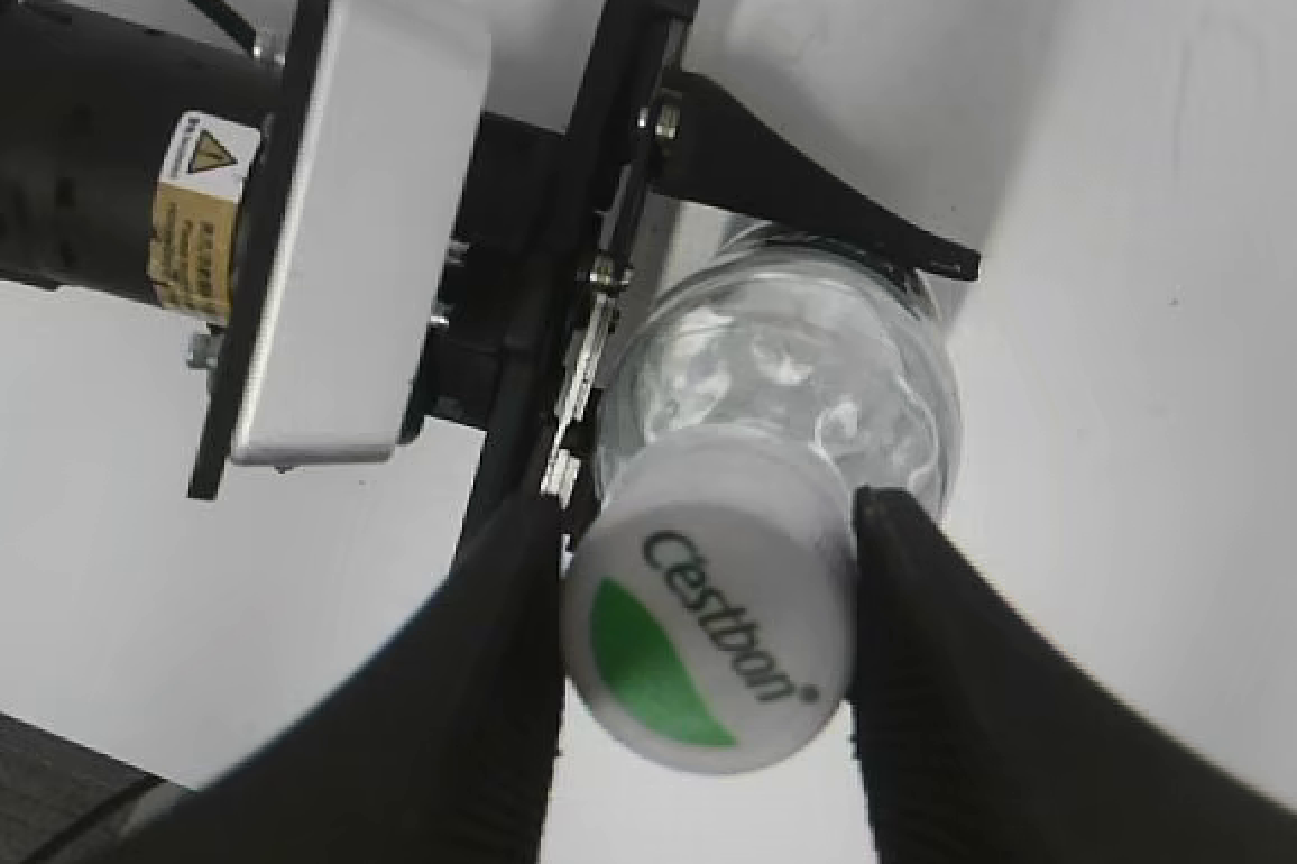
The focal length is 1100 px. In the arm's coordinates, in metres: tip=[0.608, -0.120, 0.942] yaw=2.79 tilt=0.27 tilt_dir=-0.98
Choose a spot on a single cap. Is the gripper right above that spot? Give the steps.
Single cap: pixel (707, 624)
Going straight down, the gripper lands at: (713, 581)
Error right in the picture ≈ 0.001 m
Error up in the picture ≈ -0.001 m
Picture right, in the arm's axes = (cos(yaw), sin(yaw)) = (cos(2.79), sin(2.79)) = (-0.939, 0.344)
Picture up, in the arm's axes = (-sin(yaw), cos(yaw)) = (-0.344, -0.939)
Move = error right * picture right + error up * picture up = 0.001 * (-0.939, 0.344) + (-0.001) * (-0.344, -0.939) = (-0.001, 0.001) m
Target = tip + move = (0.608, -0.120) + (-0.001, 0.001) = (0.607, -0.119) m
Length of the move = sqrt((-0.001)^2 + 0.001^2) = 0.001 m
Lined up (within 0.02 m)? 0.001 < 0.02, so yes
